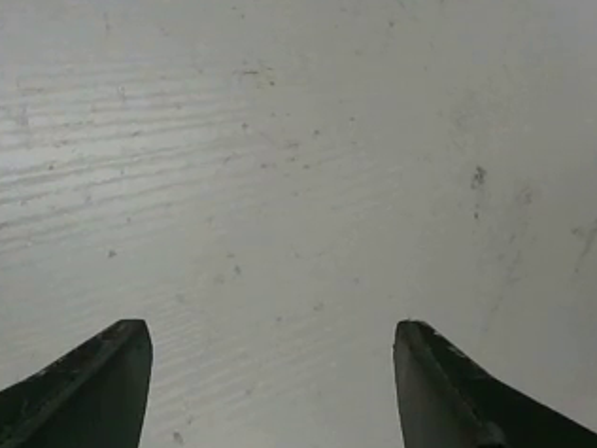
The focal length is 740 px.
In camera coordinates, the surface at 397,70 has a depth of 308 millimeters.
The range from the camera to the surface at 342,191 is 281 millimeters.
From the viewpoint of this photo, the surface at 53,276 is 214 millimeters away.
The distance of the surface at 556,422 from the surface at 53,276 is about 162 millimeters.
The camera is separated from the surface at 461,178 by 320 millimeters.
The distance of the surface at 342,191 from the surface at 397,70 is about 63 millimeters.
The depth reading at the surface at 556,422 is 90 millimeters.
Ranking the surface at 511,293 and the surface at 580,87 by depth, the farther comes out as the surface at 580,87.
